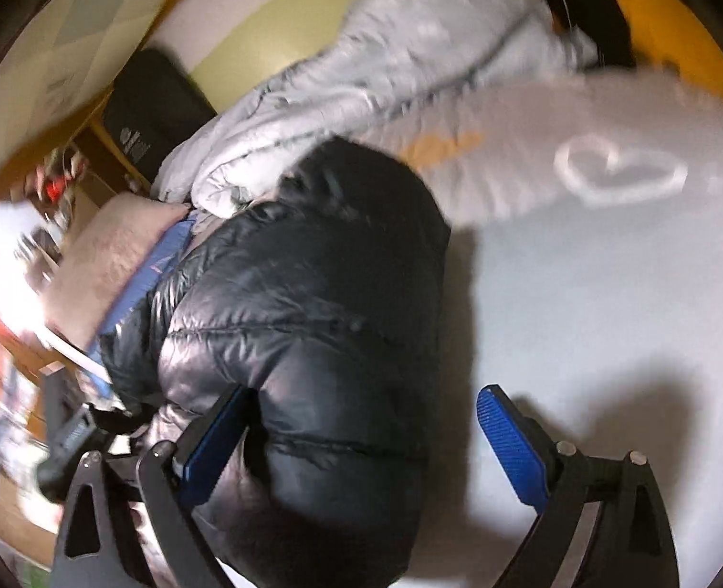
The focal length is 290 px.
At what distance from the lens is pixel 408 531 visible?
8.8 cm

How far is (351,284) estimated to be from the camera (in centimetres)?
12.2

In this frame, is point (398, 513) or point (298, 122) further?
point (298, 122)

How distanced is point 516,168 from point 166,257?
3.265 ft

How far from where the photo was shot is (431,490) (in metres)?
0.122

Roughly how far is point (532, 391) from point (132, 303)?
98.8 centimetres

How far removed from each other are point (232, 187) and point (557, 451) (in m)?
0.825

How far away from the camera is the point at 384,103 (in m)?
0.504

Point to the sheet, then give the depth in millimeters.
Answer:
[582, 317], 131 millimeters

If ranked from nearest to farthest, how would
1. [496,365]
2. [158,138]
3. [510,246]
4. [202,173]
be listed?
[496,365], [510,246], [202,173], [158,138]

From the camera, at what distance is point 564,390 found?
11.5cm

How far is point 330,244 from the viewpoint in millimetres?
130

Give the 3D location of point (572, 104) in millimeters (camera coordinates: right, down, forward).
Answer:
(292, -267, 260)

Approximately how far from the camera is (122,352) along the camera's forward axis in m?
0.172

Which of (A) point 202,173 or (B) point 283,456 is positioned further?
(A) point 202,173

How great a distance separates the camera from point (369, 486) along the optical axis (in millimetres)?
86

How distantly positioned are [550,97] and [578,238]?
1.080 feet

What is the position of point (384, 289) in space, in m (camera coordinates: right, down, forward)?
(0.010, -0.002, 0.129)
